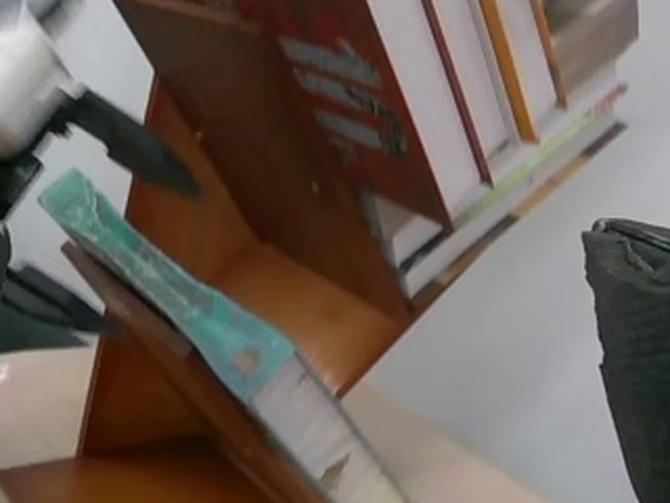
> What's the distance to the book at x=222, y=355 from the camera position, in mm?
381mm
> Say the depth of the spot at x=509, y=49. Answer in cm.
38.0cm
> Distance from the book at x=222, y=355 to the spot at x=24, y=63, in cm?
15.8cm
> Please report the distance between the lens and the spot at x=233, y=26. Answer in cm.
40.9cm
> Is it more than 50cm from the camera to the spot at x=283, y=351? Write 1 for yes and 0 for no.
0
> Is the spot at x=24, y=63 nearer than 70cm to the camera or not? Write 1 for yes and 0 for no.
1
